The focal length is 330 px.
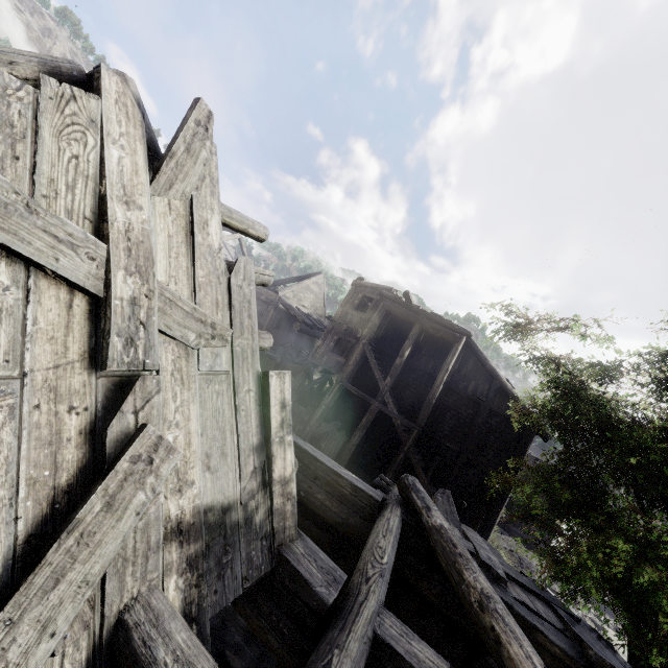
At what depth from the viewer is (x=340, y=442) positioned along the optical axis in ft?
57.8

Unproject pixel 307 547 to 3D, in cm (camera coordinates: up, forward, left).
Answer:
(-235, 368, 29)

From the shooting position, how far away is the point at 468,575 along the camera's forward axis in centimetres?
435

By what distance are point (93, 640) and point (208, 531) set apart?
2.97 feet

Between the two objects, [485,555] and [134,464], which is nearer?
[134,464]

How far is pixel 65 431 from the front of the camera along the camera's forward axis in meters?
2.12

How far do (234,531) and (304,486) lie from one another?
3145 mm

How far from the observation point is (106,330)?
235 centimetres

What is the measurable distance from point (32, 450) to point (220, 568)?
1794 mm

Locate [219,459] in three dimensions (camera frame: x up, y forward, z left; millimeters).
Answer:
(-1152, 3059, 1047)

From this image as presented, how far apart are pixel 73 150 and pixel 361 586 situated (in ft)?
15.6

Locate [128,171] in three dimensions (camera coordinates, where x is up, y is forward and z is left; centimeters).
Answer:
(134, 275, 169)

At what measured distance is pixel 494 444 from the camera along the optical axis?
57.8 feet

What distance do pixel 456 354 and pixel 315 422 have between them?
826cm

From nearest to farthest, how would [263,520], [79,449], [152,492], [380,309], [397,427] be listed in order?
[79,449]
[152,492]
[263,520]
[397,427]
[380,309]

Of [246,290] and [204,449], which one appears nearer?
[204,449]

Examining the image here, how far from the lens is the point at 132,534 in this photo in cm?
228

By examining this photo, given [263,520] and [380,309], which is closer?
[263,520]

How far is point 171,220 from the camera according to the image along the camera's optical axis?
10.1 feet

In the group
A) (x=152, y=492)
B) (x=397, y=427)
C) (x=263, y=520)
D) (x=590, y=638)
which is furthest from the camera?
(x=397, y=427)

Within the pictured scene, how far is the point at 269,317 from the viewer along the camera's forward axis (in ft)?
71.8

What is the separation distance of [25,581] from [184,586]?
114 centimetres

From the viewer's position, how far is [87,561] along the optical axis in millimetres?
1982
